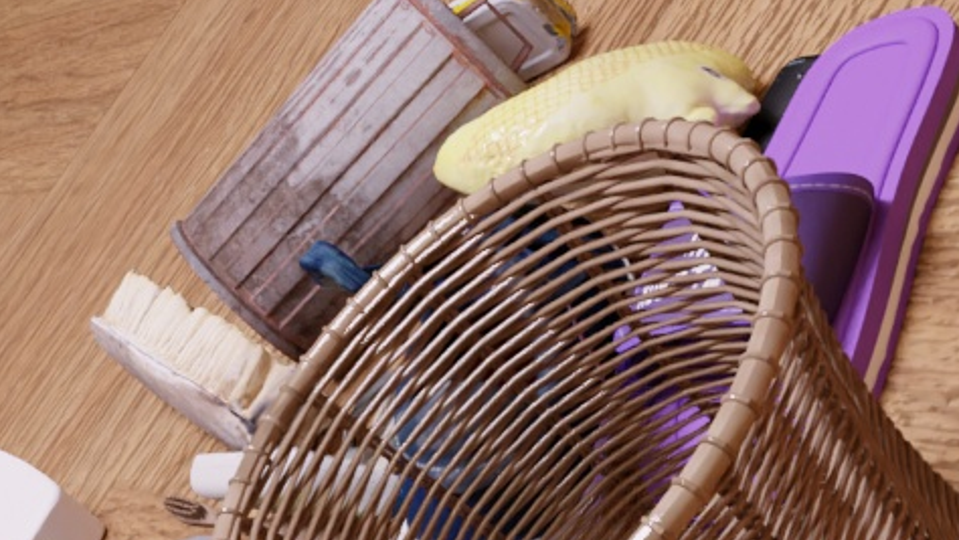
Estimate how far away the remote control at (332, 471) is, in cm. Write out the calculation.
Opposite edges: (189, 466), (401, 486)
Real size across the line of sight ≈ 10.8 cm
Size in the image = √((401 − 189)² + (486 − 466)²) = 213 px
Focal length ≈ 1860 px
Depth = focal length × real size ÷ size in the image = 1860 × 10.8 ÷ 213 = 94.3 cm
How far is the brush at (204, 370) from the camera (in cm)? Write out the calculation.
Opposite edges: (108, 299), (269, 407)
Real size across the line of sight ≈ 11.5 cm
Size in the image = √((269 − 108)² + (407 − 299)²) = 194 px
Depth = focal length × real size ÷ size in the image = 1860 × 11.5 ÷ 194 = 110.3 cm
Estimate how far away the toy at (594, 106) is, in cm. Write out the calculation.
Opposite edges: (434, 159), (754, 79)
Real size across the line of sight ≈ 16.0 cm
Size in the image = √((754 − 434)² + (159 − 79)²) = 330 px
Depth = focal length × real size ÷ size in the image = 1860 × 16.0 ÷ 330 = 90.2 cm
